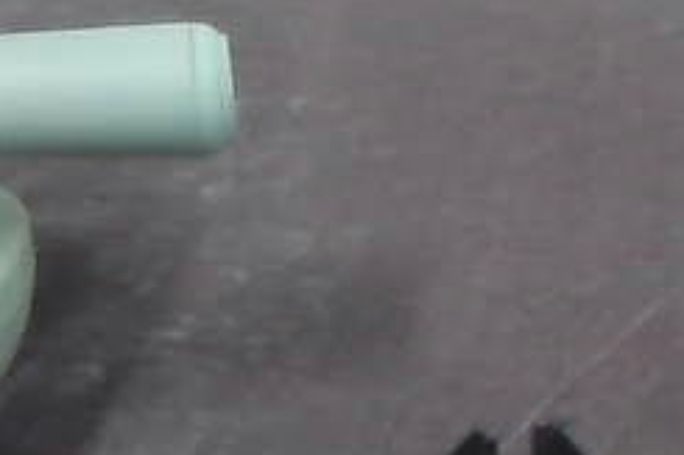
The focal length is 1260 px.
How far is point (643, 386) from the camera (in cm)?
38.0
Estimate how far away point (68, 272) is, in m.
0.42
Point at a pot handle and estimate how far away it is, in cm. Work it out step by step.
Location: (90, 90)
Endpoints: (36, 32), (38, 152)
Size in the image = sqrt((38 - 36)**2 + (152 - 32)**2) = 120 px
Real size ~ 2.8 cm
Distance from the camera = focal length * real size / size in the image = 1260 * 2.8 / 120 = 29.4 cm
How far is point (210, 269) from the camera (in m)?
0.43
